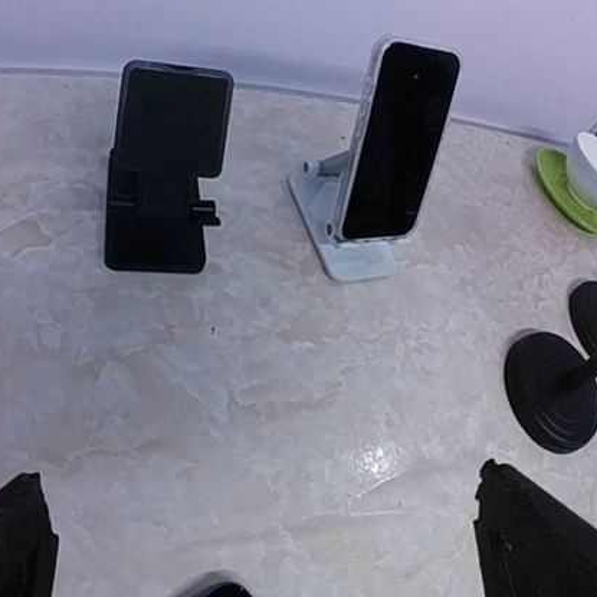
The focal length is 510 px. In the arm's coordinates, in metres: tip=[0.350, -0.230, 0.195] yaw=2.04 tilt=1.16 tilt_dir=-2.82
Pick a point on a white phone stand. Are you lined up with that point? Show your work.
White phone stand: at (350, 262)
Going straight down, the gripper lands at: (155, 560)
Offset right in the image ≈ 0.131 m
Offset up in the image ≈ 0.218 m
Image right, in the arm's axes = (cos(yaw), sin(yaw)) = (cos(2.04), sin(2.04)) = (-0.452, 0.892)
Image up, in the arm's axes = (-sin(yaw), cos(yaw)) = (-0.892, -0.452)
Move = offset right × image right + offset up × image up = 0.131 × (-0.452, 0.892) + 0.218 × (-0.892, -0.452) = (-0.254, 0.018) m
Goal = tip + move = (0.350, -0.230) + (-0.254, 0.018) = (0.096, -0.212) m
Distance to move = √((-0.254)² + 0.018²) = 0.255 m
Lined up (within 0.02 m)? 0.255 ≥ 0.02, so no
